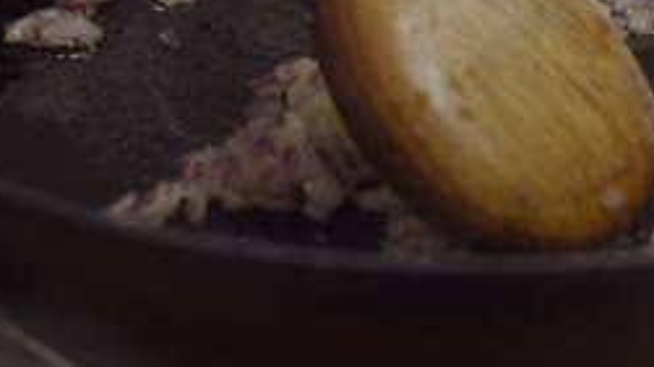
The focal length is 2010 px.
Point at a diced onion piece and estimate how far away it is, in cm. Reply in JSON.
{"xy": [53, 29], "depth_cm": 47.1}
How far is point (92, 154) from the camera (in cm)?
43.9
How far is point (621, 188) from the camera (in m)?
0.400
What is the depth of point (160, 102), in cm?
45.5
